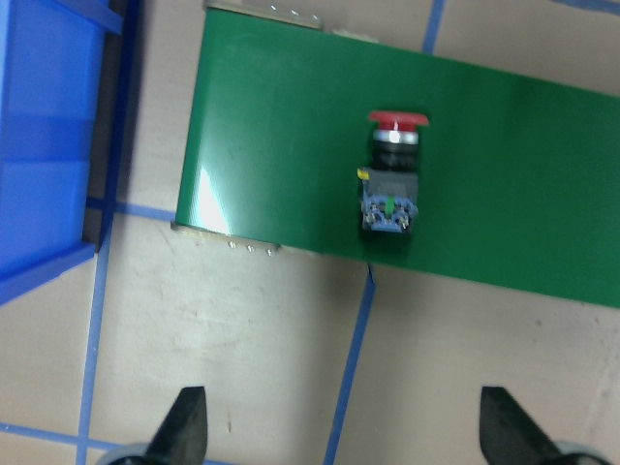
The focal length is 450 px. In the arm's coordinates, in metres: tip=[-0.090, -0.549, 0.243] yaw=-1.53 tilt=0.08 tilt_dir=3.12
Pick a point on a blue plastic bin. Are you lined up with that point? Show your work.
Blue plastic bin: pixel (50, 38)
Where the gripper would land: (327, 247)
Gap right in the image ≈ -0.183 m
Gap up in the image ≈ 0.161 m
Image right, in the arm's axes = (cos(yaw), sin(yaw)) = (cos(-1.53), sin(-1.53)) = (0.041, -0.999)
Image up, in the arm's axes = (-sin(yaw), cos(yaw)) = (0.999, 0.041)
Move = gap right × image right + gap up × image up = -0.183 × (0.041, -0.999) + 0.161 × (0.999, 0.041) = (0.153, 0.189) m
New position = tip + move = (-0.090, -0.549) + (0.153, 0.189) = (0.063, -0.360) m
Length of the move = √(0.153² + 0.189²) = 0.243 m
Lined up (within 0.02 m)? 0.243 ≥ 0.02, so no
